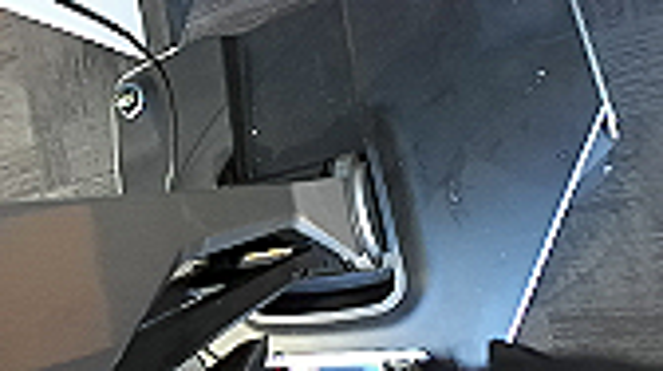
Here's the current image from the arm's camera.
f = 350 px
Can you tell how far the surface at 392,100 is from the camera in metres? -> 0.411 m.
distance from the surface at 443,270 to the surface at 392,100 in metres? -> 0.203 m.
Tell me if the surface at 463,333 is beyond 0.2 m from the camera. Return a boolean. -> True
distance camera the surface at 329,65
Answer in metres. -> 0.479 m.
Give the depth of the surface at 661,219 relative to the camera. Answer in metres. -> 0.514 m.
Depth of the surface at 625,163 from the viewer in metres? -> 0.523 m.
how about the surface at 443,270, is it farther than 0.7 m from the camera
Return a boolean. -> False
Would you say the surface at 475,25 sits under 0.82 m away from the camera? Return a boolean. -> True
